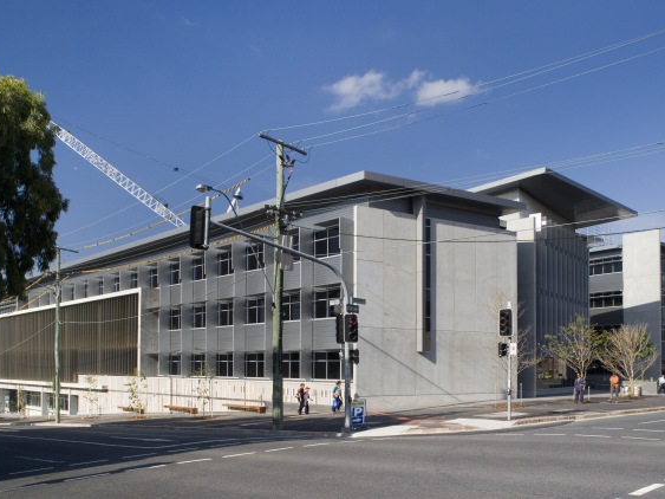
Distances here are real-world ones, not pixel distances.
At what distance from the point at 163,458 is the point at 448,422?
13.9 m

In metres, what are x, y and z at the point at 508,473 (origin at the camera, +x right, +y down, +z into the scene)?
(3.13, 3.98, 14.00)

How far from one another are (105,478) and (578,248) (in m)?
53.5

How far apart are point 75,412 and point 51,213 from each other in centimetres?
5699

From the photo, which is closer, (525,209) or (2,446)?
(2,446)

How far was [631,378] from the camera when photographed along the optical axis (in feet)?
157

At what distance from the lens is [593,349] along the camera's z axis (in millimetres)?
57792

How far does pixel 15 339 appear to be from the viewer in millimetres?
80867

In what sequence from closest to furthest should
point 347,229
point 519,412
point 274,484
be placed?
point 274,484
point 519,412
point 347,229

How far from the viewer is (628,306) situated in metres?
75.5

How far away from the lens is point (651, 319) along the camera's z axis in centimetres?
7378

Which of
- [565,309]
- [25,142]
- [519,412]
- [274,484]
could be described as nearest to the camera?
[274,484]

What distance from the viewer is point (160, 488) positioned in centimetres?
1400

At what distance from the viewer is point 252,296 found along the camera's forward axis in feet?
161

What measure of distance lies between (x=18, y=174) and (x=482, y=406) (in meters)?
29.0

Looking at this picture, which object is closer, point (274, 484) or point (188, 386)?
point (274, 484)

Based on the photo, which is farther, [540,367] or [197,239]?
[540,367]

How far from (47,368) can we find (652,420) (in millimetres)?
57876

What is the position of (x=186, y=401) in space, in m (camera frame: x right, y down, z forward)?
(-9.74, 10.10, 53.14)

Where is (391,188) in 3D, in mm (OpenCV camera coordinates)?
(3082, -3169, 41232)

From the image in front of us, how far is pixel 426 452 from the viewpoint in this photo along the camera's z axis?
1825cm

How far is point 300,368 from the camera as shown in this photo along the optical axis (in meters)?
44.0

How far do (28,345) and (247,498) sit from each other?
70871 mm
